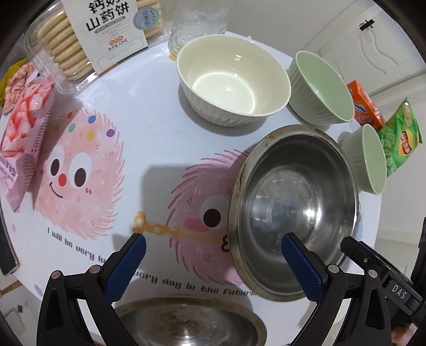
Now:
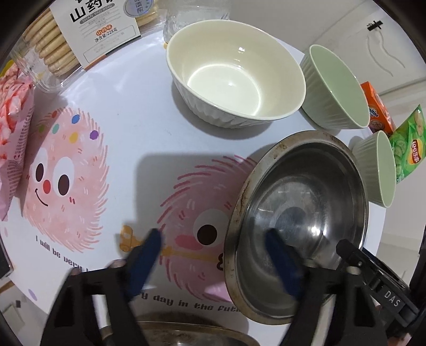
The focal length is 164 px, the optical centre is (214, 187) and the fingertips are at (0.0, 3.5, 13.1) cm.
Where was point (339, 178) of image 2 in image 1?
[328, 168]
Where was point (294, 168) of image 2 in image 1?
[285, 158]
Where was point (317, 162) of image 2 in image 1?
[305, 152]
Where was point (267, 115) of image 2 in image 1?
[259, 112]
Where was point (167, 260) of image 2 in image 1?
[177, 242]
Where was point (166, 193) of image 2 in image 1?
[176, 182]
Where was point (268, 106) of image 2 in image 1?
[261, 105]
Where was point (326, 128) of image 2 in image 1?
[313, 124]
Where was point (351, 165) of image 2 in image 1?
[337, 154]
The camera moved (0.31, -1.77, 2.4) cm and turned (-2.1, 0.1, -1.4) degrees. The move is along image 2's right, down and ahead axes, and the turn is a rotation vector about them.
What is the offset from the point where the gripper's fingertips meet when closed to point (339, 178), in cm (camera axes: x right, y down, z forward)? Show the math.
In image 1: (328, 168)
Lens distortion: too large to triangulate
Depth by eye ≈ 14.3 cm
Right of the camera ≈ 13.9 cm
Down from the camera ≈ -0.9 cm
From the fingertips = (right, down, depth) - fingertips = (13.9, -0.9, 14.3) - (0.0, 3.5, 13.1) = (13.9, -4.4, 1.2) cm
If I closed now, would that point be between the fingertips? no
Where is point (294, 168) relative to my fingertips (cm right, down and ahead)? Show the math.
In image 1: (285, 158)
Lens distortion: small
Without the rotation = (285, 158) rotated by (2.1, -0.1, 1.4) degrees = (286, 154)
Disparity in y = 154 - 168 = -14 px
Pixels from centre = 154 - 187 = -33 px
Depth = (focal length · move down - pixels from centre · move ahead) / disparity = (164 · (-1.77) - (-33) · 2.4) / (-14) = (-290.28 - (-79.2)) / (-14) = -211.08 / (-14) = 15.1 cm
Right of the camera ≈ 8.1 cm
Down from the camera ≈ -1.9 cm
From the fingertips = (right, down, depth) - fingertips = (8.1, -1.9, 15.1) - (0.0, 3.5, 13.1) = (8.1, -5.4, 2.0) cm
If I closed now, would that point be between the fingertips? no
